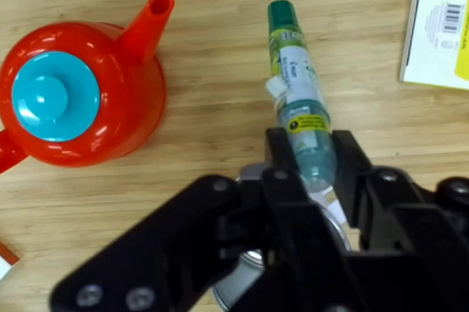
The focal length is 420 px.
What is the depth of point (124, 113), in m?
0.280
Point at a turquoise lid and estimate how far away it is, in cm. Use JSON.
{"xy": [67, 96], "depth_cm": 25.6}
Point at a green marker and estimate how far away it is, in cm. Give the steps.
Location: (297, 73)
Endpoints: (274, 106), (320, 92)
Span in pixels = √((320 - 274)² + (106 - 92)²) = 48 px
Actual span ≈ 2.0 cm
Distance = focal length × actual span / span in pixels = 420 × 2.0 / 48 = 17.5 cm
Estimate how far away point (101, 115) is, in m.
0.270
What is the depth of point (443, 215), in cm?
10.1
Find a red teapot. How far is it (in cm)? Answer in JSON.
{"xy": [121, 98], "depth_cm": 27.6}
